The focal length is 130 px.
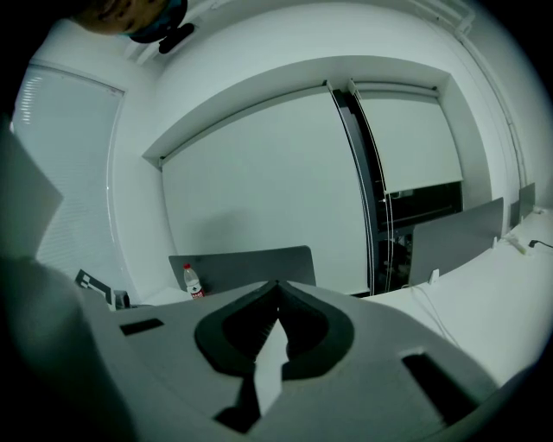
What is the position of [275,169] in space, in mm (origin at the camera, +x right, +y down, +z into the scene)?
(-16, -232, 593)

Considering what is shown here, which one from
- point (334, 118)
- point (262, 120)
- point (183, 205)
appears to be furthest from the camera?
point (183, 205)

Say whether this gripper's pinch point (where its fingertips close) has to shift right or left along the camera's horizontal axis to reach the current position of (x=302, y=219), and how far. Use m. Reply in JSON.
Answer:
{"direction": "right", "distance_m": 0.119}

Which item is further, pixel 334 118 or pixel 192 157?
pixel 192 157

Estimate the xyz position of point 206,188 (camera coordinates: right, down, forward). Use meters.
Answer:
(-0.425, -0.177, 0.699)

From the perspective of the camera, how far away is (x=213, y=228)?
71.8cm

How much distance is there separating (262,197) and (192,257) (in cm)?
45.5

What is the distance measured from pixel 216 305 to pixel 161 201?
115.2cm

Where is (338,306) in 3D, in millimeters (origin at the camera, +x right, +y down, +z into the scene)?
(35, 51, 64)

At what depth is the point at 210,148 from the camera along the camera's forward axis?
2.177 ft

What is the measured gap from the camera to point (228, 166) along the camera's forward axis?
0.648 metres

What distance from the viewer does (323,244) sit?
58.3 centimetres

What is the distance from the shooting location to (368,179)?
53.8 cm

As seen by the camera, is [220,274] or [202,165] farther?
[202,165]

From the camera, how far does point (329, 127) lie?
1.670 ft

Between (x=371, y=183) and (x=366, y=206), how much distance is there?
14.4 cm

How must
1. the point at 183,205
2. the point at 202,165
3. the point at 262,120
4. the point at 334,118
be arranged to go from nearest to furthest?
the point at 334,118, the point at 262,120, the point at 202,165, the point at 183,205

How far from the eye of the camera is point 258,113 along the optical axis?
0.575m

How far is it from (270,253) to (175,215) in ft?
2.641

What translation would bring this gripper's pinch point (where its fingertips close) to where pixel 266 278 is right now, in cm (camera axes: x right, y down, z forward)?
(-3.7, 17.0, 35.3)

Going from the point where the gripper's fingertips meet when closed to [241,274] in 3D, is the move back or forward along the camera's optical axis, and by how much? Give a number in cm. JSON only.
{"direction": "forward", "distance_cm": 38.1}

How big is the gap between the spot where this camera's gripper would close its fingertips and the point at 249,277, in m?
0.428

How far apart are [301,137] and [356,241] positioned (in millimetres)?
543

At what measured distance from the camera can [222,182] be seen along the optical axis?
26.27 inches

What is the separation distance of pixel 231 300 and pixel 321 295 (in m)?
0.059

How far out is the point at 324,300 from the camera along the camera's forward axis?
2.79 inches

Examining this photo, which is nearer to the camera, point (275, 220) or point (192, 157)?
point (275, 220)
